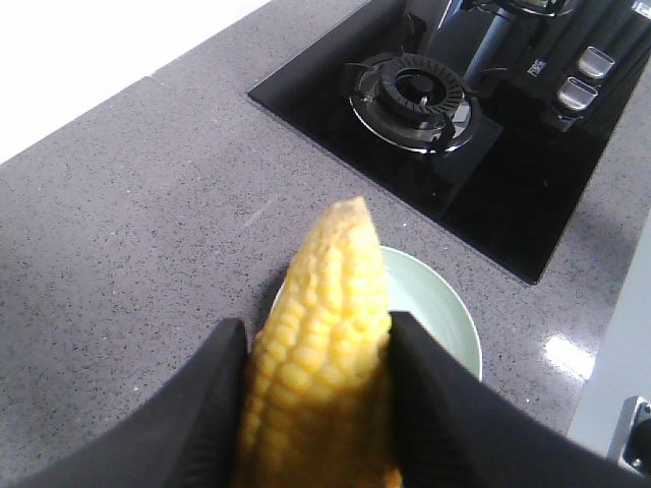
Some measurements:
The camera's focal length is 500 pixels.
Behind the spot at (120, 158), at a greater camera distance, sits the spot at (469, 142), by 10.5 cm.
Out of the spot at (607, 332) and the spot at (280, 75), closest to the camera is the spot at (607, 332).
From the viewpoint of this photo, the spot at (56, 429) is 39.3 cm away.
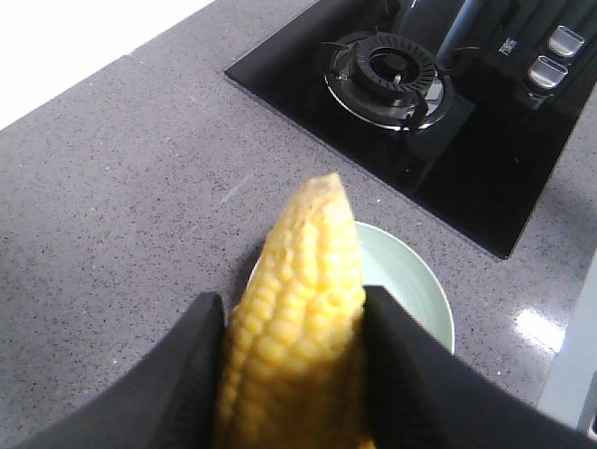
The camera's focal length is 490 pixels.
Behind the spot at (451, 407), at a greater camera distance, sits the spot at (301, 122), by 53.3 cm.
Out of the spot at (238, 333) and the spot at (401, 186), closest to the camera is the spot at (238, 333).
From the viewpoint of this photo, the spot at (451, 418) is 7.0 cm away.
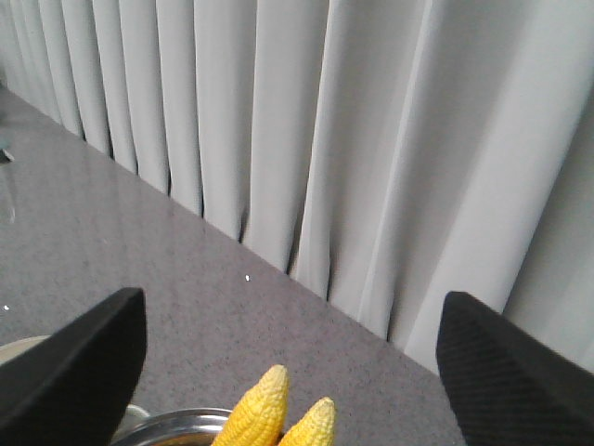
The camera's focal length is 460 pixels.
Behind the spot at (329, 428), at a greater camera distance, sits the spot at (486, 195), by 15.2 cm.
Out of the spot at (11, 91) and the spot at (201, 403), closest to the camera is the spot at (201, 403).
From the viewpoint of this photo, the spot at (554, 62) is 41.2 cm away.
